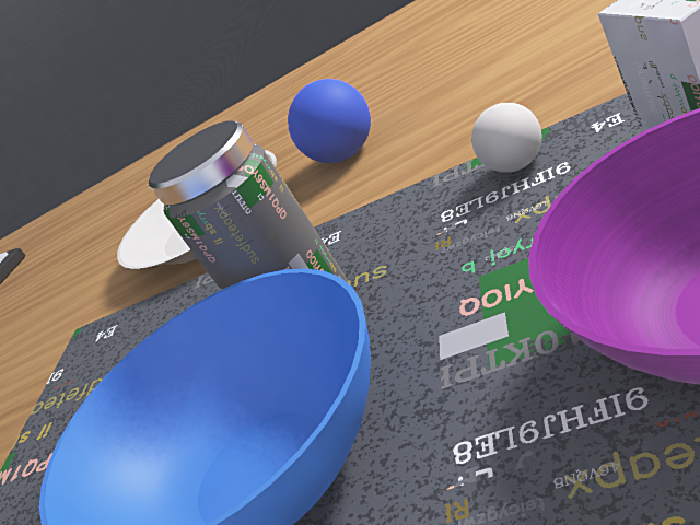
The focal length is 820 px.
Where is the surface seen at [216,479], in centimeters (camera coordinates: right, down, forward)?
(-6.8, 11.0, 41.7)

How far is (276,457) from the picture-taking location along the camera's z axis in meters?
0.41

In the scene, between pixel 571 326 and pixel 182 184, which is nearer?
pixel 571 326

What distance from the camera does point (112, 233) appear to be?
0.82m

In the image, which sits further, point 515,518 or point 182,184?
point 182,184

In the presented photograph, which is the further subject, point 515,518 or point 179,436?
point 179,436

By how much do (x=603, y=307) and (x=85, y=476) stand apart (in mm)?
260

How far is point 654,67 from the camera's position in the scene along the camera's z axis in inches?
16.91

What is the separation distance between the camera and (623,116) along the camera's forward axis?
0.51m

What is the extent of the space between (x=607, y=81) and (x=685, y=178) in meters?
0.20

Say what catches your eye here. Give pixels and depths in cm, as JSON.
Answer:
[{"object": "ball", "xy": [328, 120], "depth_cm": 62.7}, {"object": "jar", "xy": [235, 208], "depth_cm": 43.6}, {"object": "bowl", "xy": [221, 411], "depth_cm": 44.9}]

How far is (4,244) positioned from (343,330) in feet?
2.32

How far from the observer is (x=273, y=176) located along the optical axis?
45.4 centimetres

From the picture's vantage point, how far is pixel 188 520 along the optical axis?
40.1 cm

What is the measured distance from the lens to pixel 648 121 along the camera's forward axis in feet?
1.53

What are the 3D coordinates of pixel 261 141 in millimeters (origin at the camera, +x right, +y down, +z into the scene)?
(-87, -119, 810)

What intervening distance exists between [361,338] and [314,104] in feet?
1.05

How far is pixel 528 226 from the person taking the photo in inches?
18.23
